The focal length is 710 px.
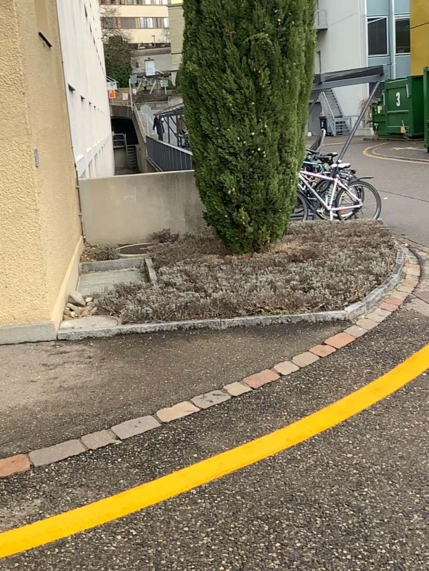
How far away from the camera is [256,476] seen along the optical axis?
3116 mm

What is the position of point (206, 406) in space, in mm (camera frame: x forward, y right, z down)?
(3841, -45, 641)

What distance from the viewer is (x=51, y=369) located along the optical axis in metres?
4.36

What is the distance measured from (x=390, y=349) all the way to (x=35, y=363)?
2.22m

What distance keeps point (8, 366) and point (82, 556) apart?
2040mm

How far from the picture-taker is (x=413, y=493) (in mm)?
2933

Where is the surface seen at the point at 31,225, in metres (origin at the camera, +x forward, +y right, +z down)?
(4.78, -1.23, -0.40)

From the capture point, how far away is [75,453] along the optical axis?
3.36 meters

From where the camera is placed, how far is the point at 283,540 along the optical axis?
2.66 m

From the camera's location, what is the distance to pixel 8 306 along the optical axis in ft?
15.9

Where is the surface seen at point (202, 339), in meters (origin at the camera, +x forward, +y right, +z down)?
(4.84, -0.08, 0.36)

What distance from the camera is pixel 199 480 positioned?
3073 millimetres

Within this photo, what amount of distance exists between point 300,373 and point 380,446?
98 centimetres

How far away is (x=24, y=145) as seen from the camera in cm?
466

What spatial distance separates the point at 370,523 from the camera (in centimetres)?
274
